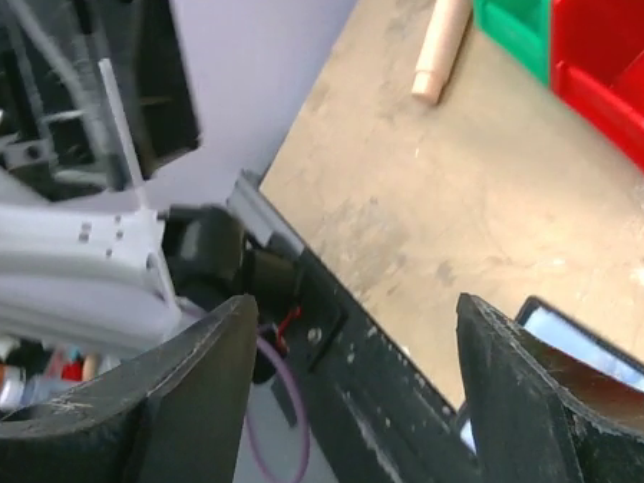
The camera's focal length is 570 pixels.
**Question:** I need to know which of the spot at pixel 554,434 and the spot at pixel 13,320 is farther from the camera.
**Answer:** The spot at pixel 13,320

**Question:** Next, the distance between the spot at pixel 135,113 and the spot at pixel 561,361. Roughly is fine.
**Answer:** Around 15cm

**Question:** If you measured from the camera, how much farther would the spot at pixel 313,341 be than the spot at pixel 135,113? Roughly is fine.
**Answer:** Around 34cm

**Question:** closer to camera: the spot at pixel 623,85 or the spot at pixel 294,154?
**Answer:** The spot at pixel 623,85

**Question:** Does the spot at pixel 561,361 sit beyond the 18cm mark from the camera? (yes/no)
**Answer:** No

